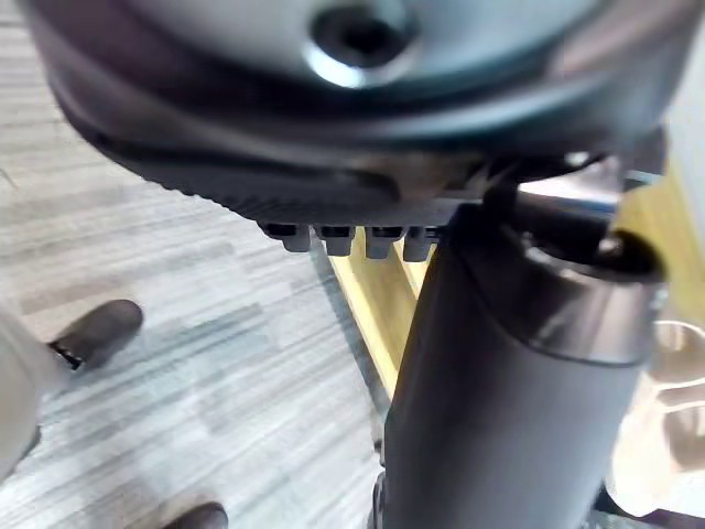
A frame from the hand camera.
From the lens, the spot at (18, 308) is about 0.431 m away.
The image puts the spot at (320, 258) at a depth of 0.702 m.
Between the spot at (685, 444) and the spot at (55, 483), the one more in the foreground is the spot at (685, 444).
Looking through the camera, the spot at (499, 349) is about 0.047 m away.
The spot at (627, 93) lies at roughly 0.039 m from the camera.
